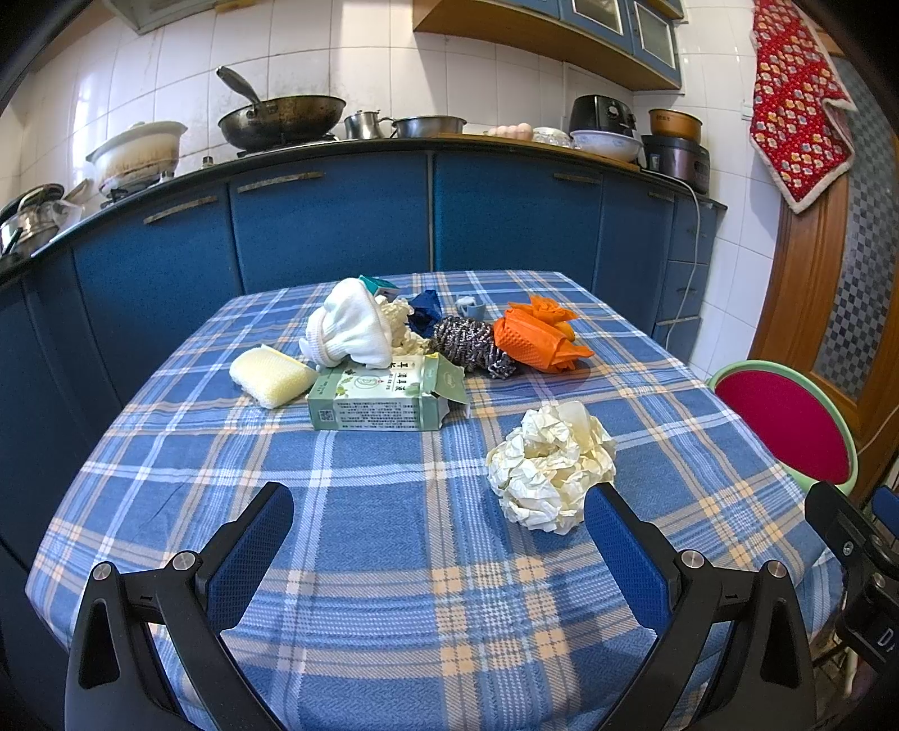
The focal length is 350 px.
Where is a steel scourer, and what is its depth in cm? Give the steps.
Pixel: (470, 343)
Opposite edges: (468, 372), (480, 320)
Span in pixels = sqrt((480 - 468)^2 + (372 - 320)^2) = 53 px
True span ≈ 4.2 cm
Depth = focal length * true span / span in pixels = 350 * 4.2 / 53 = 27.7 cm
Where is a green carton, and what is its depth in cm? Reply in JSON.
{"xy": [385, 394], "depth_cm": 21.3}
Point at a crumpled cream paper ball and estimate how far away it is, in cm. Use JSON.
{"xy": [554, 464], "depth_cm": 13.7}
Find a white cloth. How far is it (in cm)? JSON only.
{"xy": [349, 329], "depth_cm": 22.3}
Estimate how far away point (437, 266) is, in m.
0.690
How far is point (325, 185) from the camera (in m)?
0.523
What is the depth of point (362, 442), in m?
0.211
